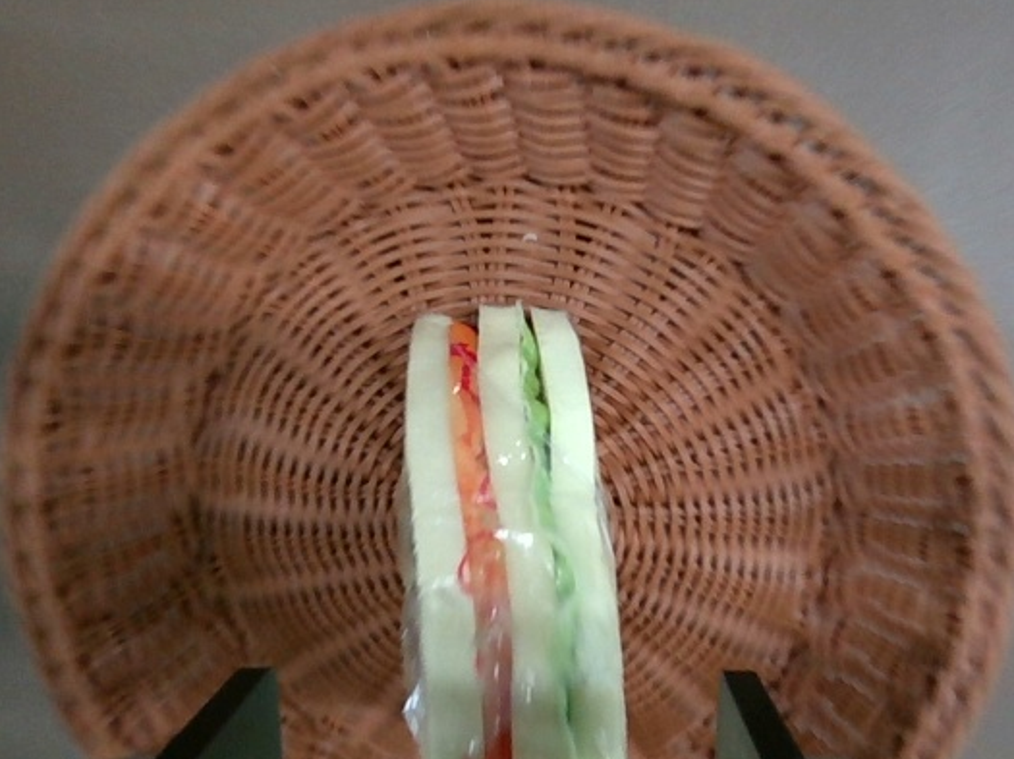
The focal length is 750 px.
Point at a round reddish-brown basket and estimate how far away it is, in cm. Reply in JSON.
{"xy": [810, 431], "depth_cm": 24.7}
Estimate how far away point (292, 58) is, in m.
0.190
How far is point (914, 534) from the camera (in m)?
0.226
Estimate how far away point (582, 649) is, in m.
0.170
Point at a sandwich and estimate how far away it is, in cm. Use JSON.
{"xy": [512, 601], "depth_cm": 17.2}
